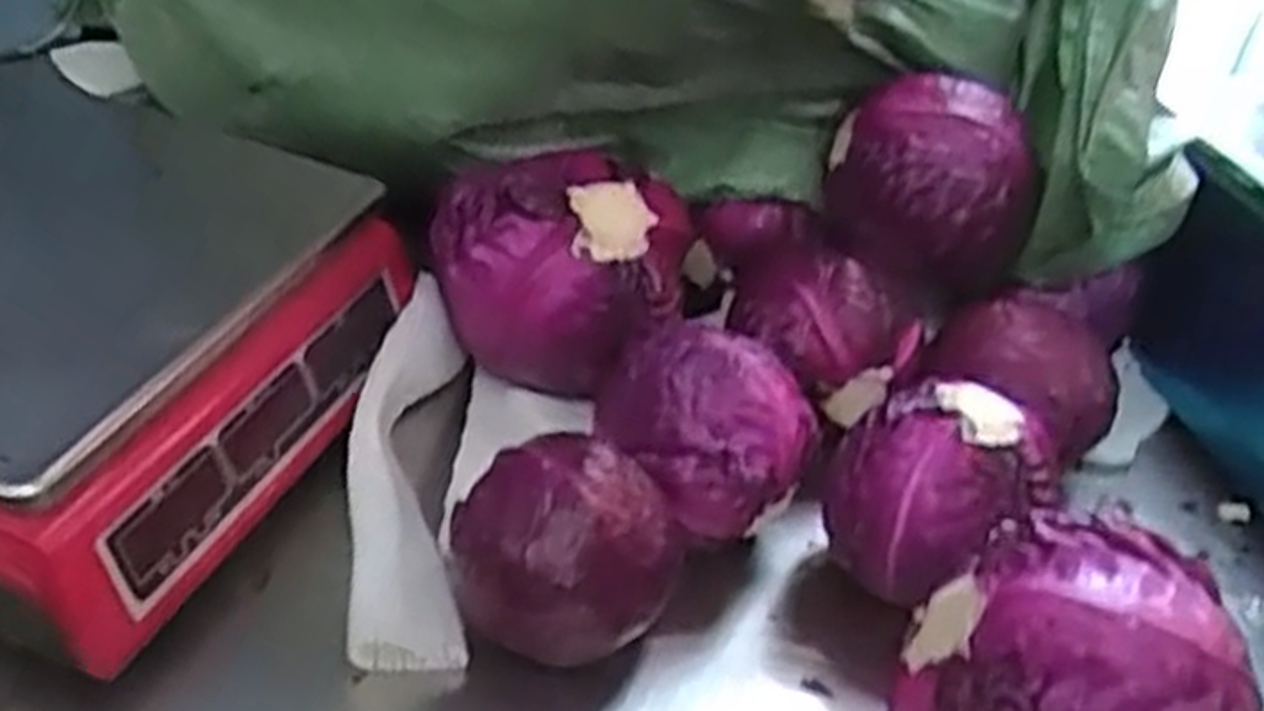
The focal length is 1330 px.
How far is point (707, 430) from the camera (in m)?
0.62
